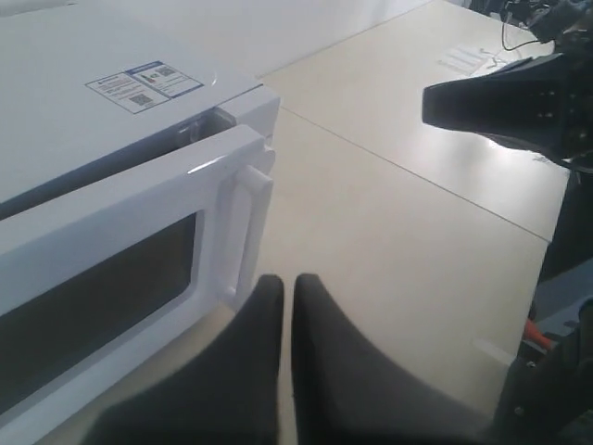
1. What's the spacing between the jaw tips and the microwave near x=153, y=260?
30.5 centimetres
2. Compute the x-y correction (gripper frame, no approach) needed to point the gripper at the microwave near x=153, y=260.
12.5 centimetres left, 11.5 centimetres down
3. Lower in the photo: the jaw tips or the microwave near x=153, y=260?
the jaw tips
